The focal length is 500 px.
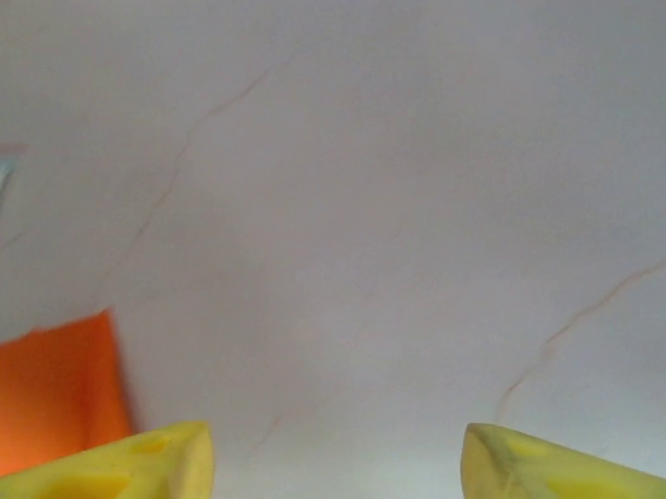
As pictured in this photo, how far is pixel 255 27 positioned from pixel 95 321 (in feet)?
0.761

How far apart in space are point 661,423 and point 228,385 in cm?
20.9

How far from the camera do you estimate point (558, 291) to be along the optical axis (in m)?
0.228

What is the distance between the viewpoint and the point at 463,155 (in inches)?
10.49

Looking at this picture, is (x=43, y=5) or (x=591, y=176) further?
(x=43, y=5)

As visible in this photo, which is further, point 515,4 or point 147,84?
point 147,84

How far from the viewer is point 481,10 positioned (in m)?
0.289

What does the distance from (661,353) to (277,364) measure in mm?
182

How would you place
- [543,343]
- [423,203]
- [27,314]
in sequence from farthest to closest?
[27,314], [423,203], [543,343]

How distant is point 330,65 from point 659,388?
25.1cm

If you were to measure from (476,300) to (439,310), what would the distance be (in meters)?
0.018

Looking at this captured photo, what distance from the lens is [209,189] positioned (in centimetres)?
32.9

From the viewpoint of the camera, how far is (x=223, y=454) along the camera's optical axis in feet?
0.882

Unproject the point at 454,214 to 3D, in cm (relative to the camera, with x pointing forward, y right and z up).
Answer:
(25.8, 6.3, 1.8)

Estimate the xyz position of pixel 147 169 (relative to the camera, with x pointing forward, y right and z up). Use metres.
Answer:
(0.357, -0.132, 0.057)

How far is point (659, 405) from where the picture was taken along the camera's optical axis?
0.200 meters

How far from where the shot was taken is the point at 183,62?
1.233 ft

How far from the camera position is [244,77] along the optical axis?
34.7 centimetres

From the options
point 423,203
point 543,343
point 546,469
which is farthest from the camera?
point 423,203

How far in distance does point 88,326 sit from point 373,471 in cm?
21.0

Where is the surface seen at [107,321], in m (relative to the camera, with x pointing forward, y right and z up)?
(0.330, -0.151, -0.048)

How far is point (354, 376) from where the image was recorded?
0.253 m

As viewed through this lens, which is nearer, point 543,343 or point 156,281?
point 543,343
